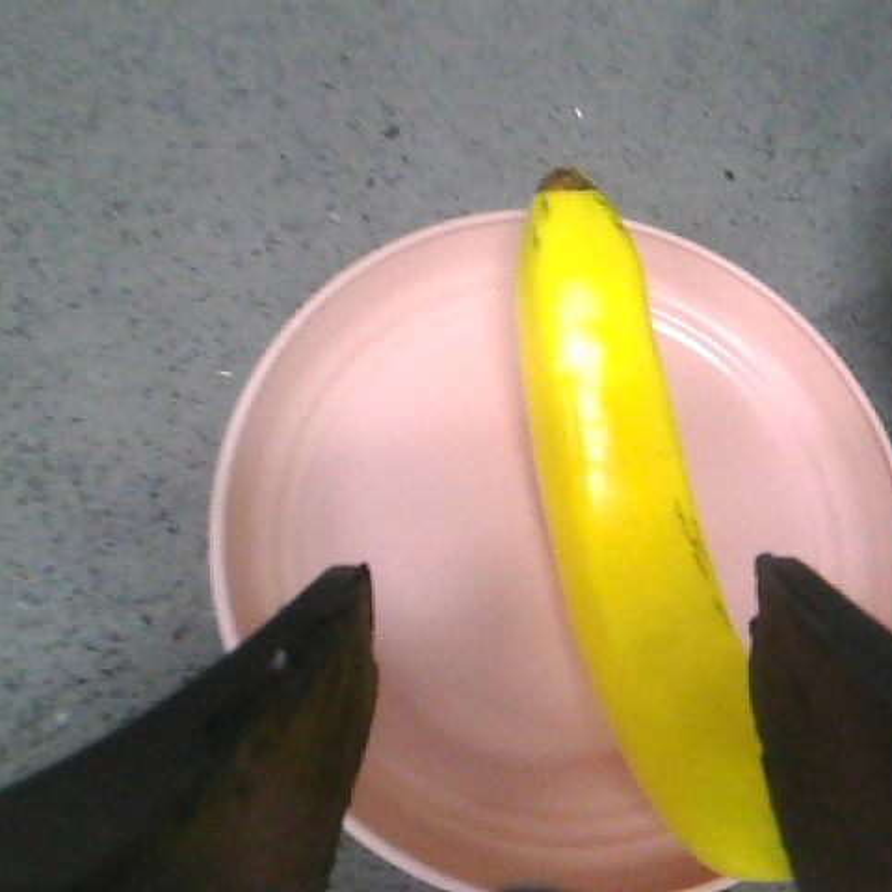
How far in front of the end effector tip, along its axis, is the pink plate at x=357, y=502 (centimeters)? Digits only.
13.2

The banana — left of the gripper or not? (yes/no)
no

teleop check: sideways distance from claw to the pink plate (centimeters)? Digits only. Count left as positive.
5.5

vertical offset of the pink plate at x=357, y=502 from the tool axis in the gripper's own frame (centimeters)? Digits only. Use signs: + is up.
-4.2

